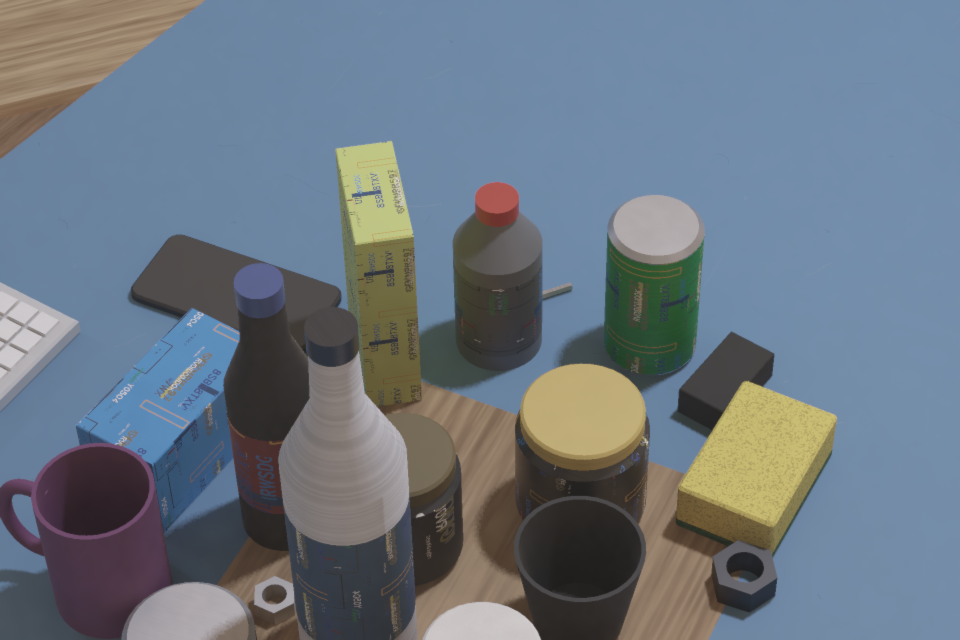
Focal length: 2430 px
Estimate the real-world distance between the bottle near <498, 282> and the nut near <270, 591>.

Best guess: 0.3 metres.

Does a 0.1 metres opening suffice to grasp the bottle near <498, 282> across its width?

yes

